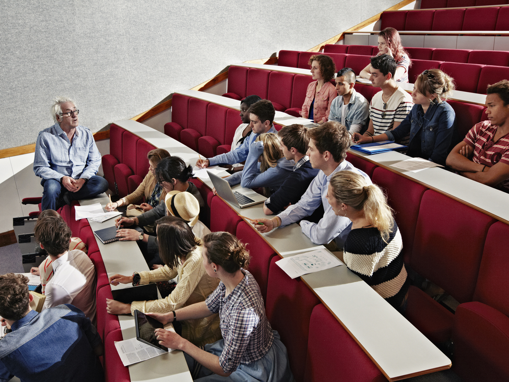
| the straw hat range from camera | 9.4 feet |
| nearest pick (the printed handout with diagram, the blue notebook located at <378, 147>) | The printed handout with diagram |
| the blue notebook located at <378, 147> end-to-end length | 1.1 feet |
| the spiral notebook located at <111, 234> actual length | 0.8 feet |
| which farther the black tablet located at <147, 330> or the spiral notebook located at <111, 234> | The spiral notebook |
